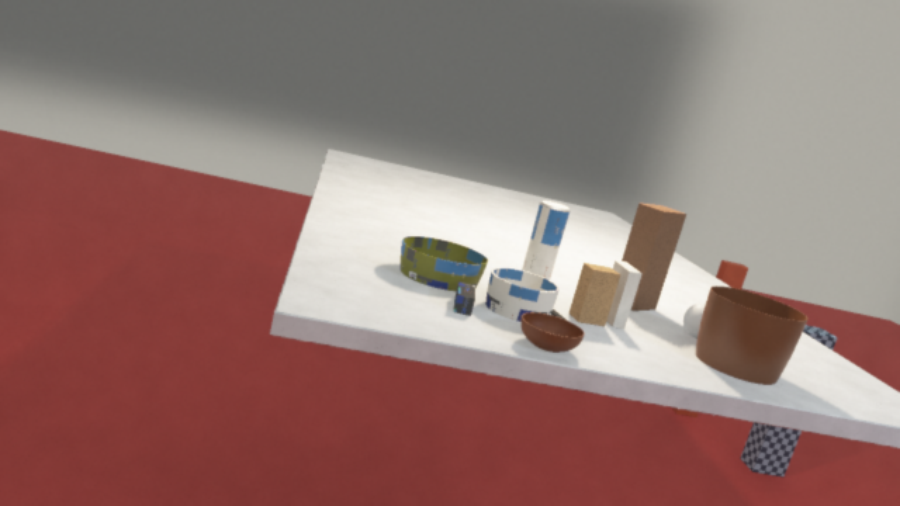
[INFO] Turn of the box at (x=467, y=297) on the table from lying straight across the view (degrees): 88
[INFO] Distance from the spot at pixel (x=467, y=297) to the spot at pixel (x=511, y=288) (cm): 7
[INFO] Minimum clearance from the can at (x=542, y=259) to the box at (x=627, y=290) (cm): 13
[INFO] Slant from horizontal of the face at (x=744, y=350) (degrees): 84
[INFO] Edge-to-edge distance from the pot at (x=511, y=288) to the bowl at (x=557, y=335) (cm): 4
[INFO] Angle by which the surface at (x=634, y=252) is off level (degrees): 90
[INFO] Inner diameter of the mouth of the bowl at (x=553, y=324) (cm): 8
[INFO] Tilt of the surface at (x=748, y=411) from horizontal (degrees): 90
